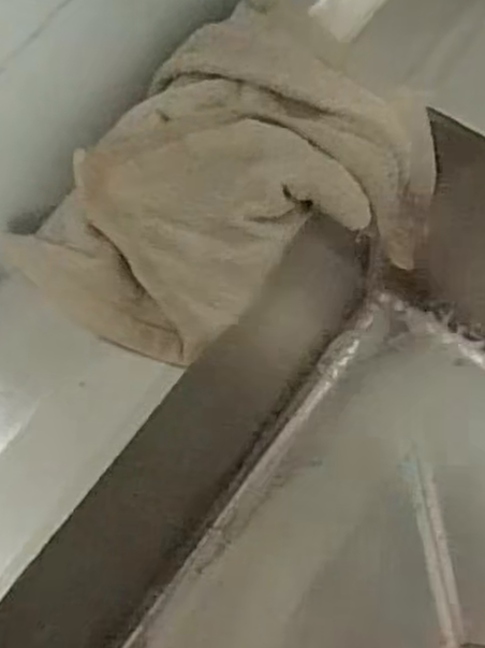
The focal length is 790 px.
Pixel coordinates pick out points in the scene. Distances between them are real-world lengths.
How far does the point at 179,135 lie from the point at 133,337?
10.5cm

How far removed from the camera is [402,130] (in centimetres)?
43.1

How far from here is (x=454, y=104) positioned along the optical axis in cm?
42.2

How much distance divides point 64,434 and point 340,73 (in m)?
0.238

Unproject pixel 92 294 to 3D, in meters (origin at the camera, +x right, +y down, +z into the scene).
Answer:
(-0.074, -0.015, 0.397)

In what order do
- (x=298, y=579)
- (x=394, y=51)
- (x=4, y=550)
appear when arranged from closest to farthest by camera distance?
(x=4, y=550)
(x=394, y=51)
(x=298, y=579)

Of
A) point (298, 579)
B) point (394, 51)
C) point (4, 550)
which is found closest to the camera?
point (4, 550)

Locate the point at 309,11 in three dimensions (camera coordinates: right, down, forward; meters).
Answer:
(0.038, -0.176, 0.437)

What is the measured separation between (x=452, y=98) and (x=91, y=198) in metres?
0.201

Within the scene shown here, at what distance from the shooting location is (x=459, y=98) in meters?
0.422

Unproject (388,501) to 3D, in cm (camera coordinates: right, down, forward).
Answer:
(11.9, 14.2, 65.2)

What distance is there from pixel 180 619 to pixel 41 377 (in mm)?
312

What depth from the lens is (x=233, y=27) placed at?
0.433 meters

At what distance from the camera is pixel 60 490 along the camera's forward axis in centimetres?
38.5

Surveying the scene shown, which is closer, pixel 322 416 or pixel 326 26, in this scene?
pixel 326 26

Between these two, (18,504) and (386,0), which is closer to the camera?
(18,504)

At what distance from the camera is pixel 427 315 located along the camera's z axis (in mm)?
670

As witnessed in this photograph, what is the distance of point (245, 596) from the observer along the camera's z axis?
24.85 inches

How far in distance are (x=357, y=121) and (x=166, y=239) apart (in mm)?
120

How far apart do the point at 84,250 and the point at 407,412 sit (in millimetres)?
373

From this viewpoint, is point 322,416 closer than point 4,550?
No

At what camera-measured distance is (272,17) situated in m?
0.433

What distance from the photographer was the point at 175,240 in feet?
1.308
